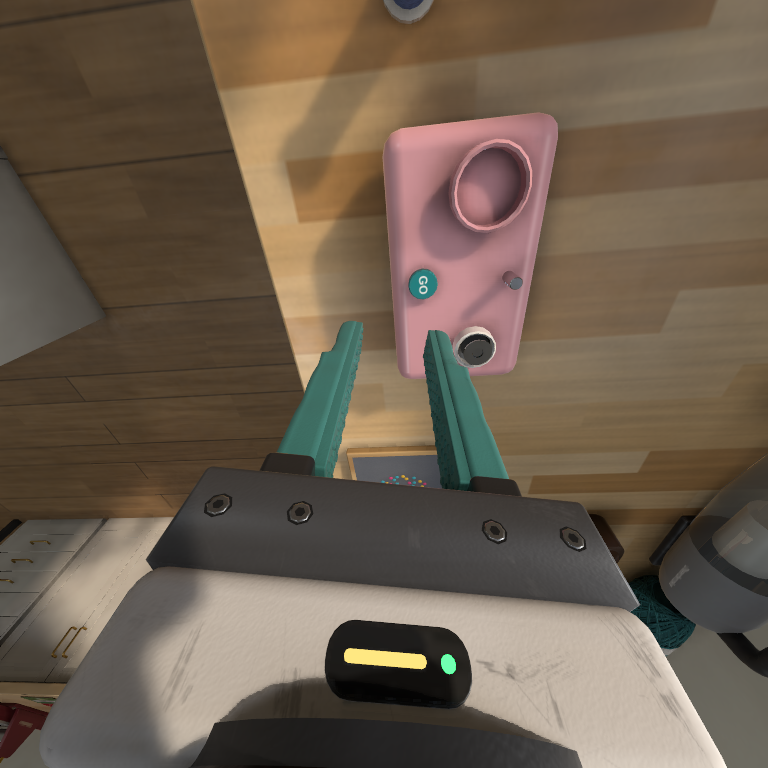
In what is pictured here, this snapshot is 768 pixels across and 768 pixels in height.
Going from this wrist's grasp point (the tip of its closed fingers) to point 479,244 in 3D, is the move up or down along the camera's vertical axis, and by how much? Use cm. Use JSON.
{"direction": "up", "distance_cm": 6.5}

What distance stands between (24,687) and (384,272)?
235.3 centimetres

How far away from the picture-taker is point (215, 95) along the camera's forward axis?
0.844 meters

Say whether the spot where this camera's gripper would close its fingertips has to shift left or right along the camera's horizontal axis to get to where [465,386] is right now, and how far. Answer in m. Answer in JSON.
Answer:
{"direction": "right", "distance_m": 0.026}

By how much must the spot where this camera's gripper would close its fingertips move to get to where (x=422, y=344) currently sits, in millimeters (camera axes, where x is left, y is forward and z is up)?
(-25, 68, 6)

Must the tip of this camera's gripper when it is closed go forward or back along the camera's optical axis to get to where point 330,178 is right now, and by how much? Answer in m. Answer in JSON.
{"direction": "forward", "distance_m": 0.048}

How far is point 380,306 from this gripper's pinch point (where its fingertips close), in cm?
10.9

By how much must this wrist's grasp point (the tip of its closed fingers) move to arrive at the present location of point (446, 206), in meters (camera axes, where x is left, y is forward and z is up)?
(-0.032, 0.016, 0.083)

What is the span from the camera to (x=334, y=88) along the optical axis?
0.188m

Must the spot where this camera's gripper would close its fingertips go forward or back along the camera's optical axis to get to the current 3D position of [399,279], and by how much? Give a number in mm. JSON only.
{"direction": "forward", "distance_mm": 42}

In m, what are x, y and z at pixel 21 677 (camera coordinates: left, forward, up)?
(1.702, 1.405, -1.378)

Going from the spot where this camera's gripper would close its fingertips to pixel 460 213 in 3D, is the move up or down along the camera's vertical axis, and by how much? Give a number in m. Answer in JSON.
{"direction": "up", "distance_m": 0.074}

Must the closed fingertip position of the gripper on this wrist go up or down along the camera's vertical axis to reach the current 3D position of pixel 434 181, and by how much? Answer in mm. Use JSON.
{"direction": "up", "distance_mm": 94}

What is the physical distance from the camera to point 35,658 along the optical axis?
146.5 centimetres

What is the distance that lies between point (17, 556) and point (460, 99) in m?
3.220

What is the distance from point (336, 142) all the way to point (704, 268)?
299 millimetres

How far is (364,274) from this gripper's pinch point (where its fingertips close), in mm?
110

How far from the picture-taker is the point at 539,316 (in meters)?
0.266

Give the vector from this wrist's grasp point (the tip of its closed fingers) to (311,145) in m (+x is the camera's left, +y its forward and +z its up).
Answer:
(0.055, 0.038, 0.138)

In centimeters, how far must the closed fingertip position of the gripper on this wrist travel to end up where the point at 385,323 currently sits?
11.3
